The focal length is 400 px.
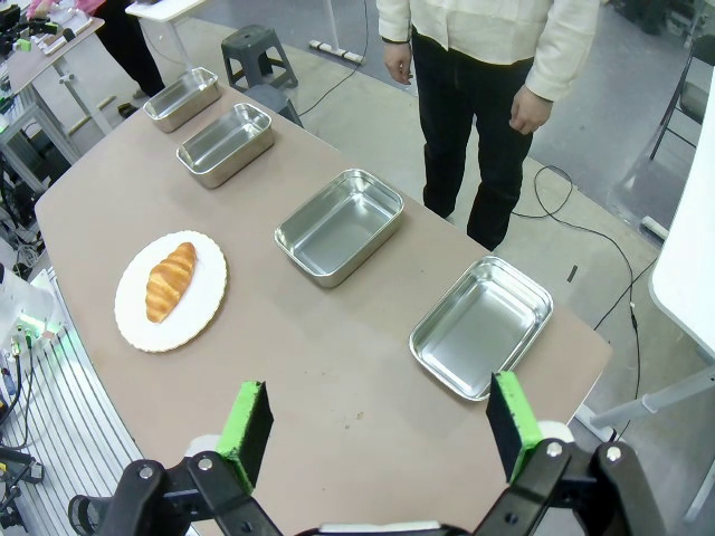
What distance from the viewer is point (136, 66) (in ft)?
6.49

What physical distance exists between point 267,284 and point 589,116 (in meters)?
2.14

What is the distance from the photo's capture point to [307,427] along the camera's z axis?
0.51 meters

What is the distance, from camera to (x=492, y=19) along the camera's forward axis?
65.5cm

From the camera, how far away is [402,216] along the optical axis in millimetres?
640

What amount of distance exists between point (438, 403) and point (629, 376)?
122.0cm

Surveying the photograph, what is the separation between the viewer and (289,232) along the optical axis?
2.059 feet

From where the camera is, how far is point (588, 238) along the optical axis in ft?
5.14

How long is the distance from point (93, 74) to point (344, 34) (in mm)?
2466

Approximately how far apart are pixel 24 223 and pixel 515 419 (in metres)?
2.63

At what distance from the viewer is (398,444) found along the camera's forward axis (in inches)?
19.20

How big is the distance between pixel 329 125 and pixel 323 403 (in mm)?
1861

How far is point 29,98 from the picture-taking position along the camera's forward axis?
1.43m

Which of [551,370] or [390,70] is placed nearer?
[551,370]

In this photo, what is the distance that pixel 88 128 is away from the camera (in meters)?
2.45

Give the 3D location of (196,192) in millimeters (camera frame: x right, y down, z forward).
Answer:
(-321, -165, 745)

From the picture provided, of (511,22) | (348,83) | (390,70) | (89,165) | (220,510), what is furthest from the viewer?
(348,83)

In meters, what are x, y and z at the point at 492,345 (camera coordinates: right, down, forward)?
(0.185, 0.096, 0.532)

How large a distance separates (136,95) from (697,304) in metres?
3.27

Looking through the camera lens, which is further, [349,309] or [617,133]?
[617,133]

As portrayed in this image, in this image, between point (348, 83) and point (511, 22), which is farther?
point (348, 83)

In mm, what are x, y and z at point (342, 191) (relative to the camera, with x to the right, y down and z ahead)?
(-26, -139, 656)

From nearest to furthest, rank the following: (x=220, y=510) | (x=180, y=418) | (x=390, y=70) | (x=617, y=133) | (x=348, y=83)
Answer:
1. (x=220, y=510)
2. (x=180, y=418)
3. (x=390, y=70)
4. (x=617, y=133)
5. (x=348, y=83)
